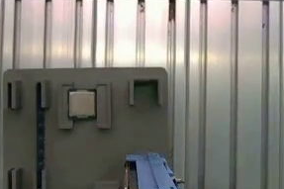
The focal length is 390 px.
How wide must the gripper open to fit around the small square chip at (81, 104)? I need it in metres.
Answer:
The real width of the small square chip at (81, 104) is roughly 0.033m.
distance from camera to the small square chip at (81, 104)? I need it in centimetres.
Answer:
From where the picture was taken, the small square chip at (81, 104) is about 48.4cm away.
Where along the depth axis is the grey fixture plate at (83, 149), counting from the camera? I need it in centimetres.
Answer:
The depth of the grey fixture plate at (83, 149) is 49.0cm.
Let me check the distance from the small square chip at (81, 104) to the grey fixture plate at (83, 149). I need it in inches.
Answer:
Measured point to point, the small square chip at (81, 104) and the grey fixture plate at (83, 149) are 2.2in apart.
